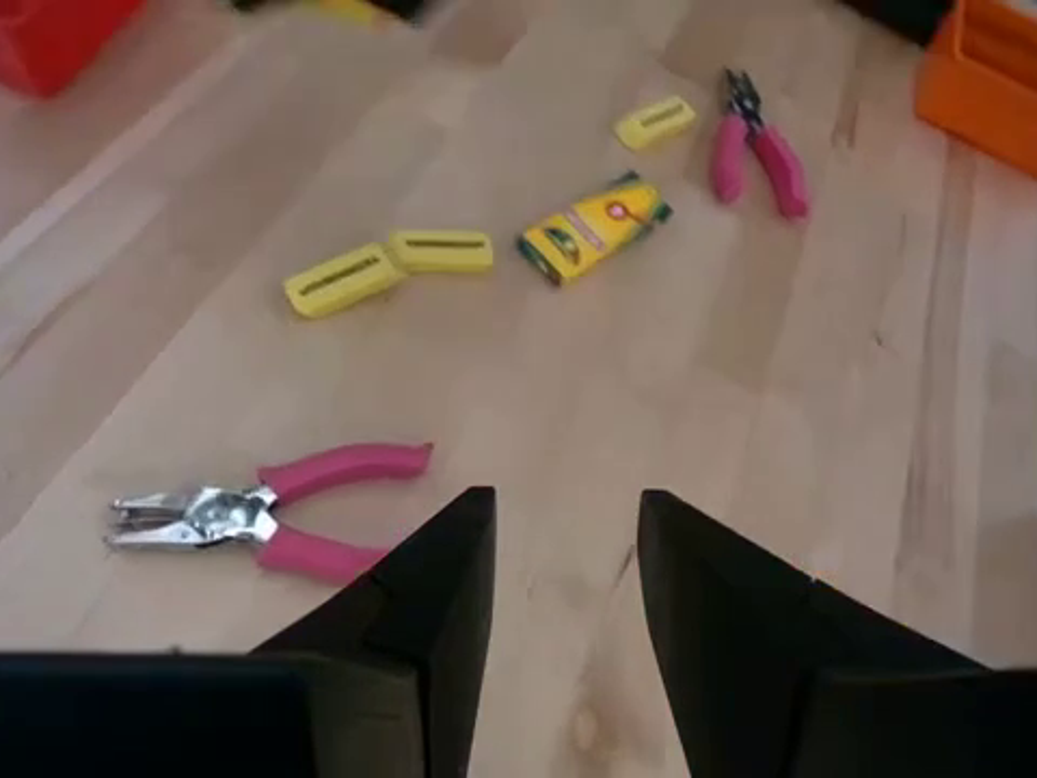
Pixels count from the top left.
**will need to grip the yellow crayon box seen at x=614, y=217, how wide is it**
My estimate is 0.036 metres.

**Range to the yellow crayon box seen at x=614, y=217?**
It's roughly 0.419 metres from the lens.

